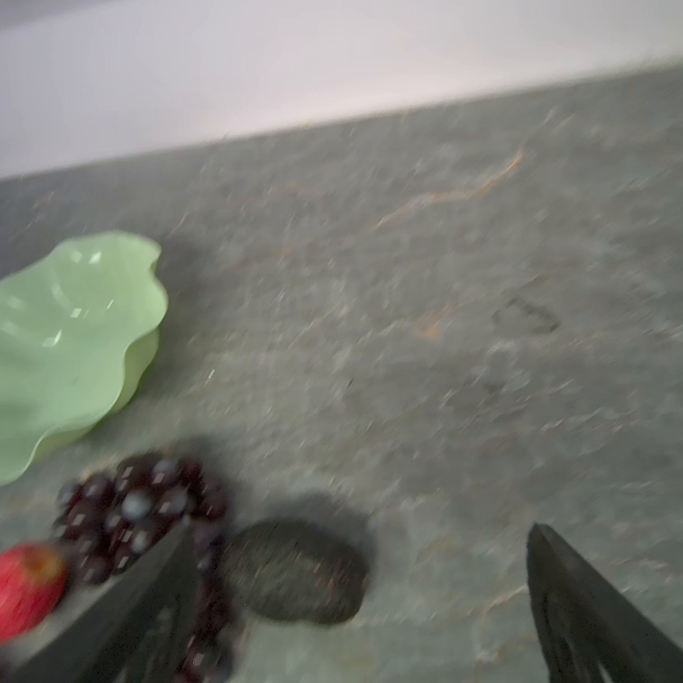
**How far is the pale green fruit bowl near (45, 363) from me, looking through this camera?**
around 389mm

**how much left or right till im lined up with the pale green fruit bowl**
left by 318mm

